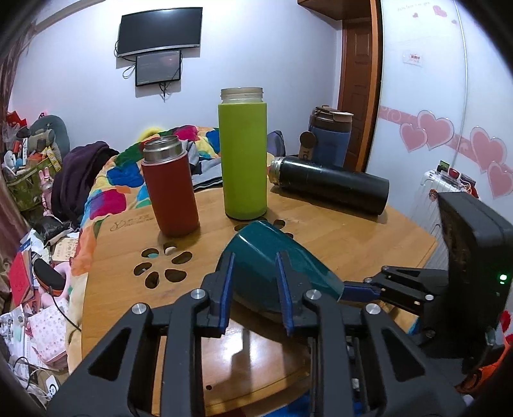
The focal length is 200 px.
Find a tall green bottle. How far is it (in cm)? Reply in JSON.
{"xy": [243, 109], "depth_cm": 20.8}
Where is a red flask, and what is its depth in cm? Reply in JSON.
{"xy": [166, 171], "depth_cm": 20.4}
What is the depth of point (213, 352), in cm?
12.9
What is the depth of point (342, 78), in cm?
197.7
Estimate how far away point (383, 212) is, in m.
0.313
